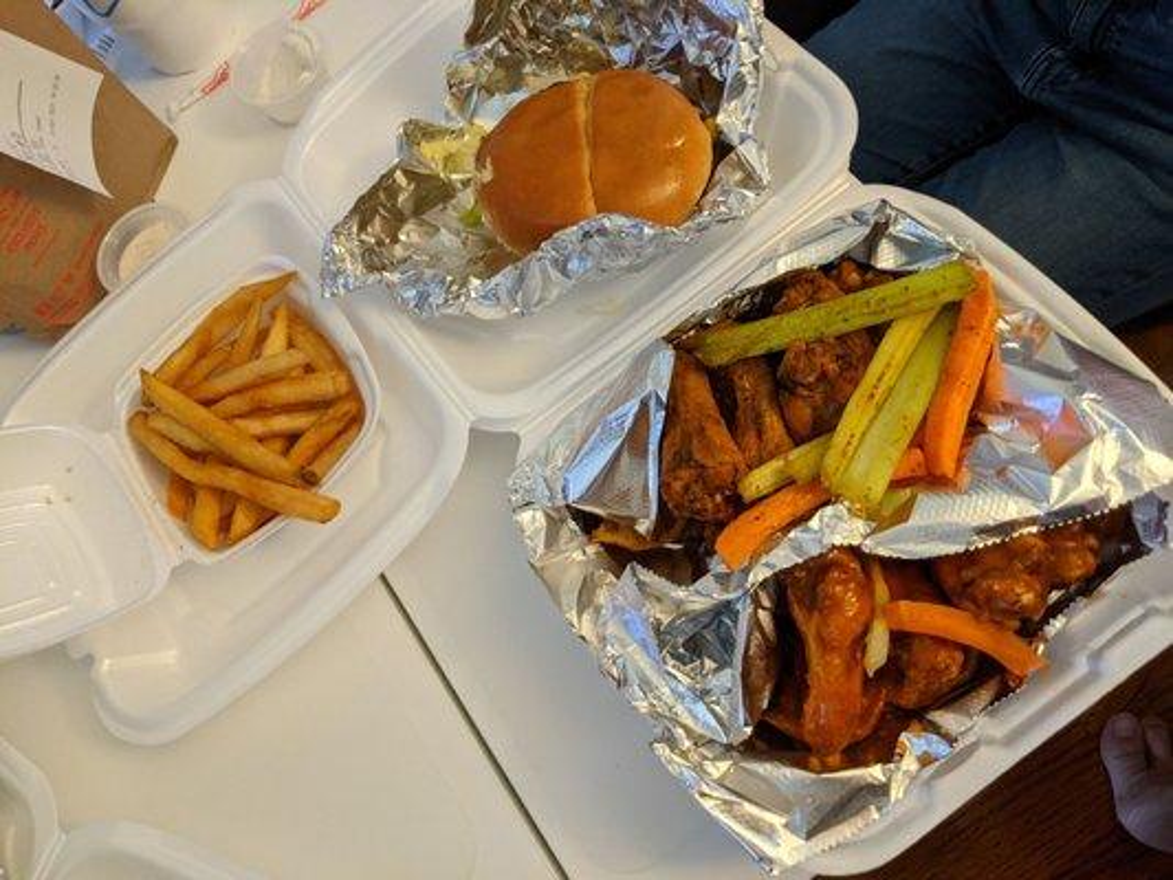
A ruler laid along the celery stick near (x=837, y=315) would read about thirteen centimetres.
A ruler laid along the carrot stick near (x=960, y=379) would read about nine centimetres.
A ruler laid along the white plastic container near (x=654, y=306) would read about forty-nine centimetres.
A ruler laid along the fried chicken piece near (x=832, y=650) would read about nine centimetres.
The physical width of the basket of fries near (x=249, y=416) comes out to eleven centimetres.
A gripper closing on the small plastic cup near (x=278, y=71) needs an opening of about five centimetres.
